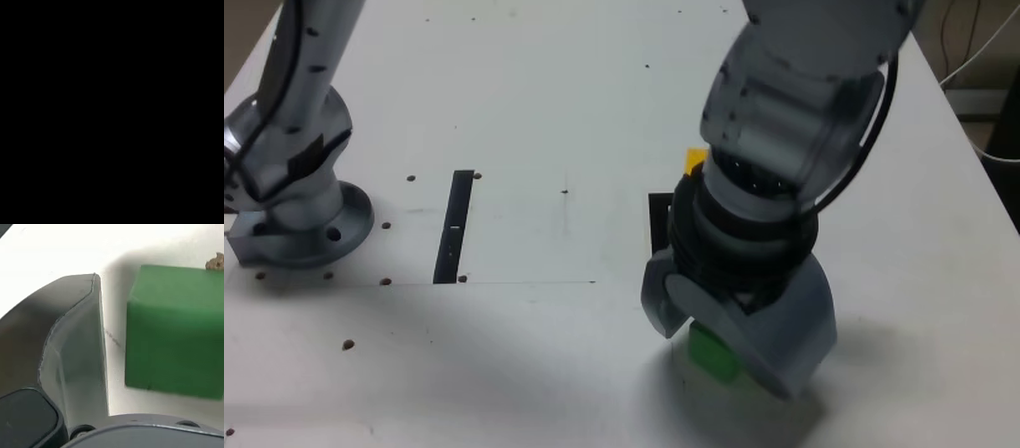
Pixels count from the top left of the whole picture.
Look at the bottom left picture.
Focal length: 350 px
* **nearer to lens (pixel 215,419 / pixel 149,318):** Pixel 149,318
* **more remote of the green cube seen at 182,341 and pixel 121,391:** Pixel 121,391
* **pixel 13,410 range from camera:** 70 millimeters
